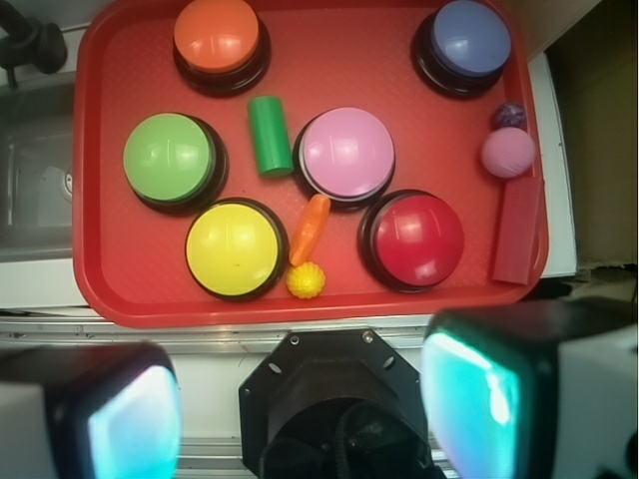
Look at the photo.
What's the distance to the spot at <424, 230> from the camera position (centimeters)?
28.7 cm

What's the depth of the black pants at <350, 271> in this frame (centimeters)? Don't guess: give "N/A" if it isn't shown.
N/A

What's the distance to the spot at <148, 133> from the camera position (centimeters)?
29.5 cm

So how far away from us is the pink button at <347, 153> in this picture (centimeters)? Don't guess: give "N/A" if it isn't shown.
29.9 cm

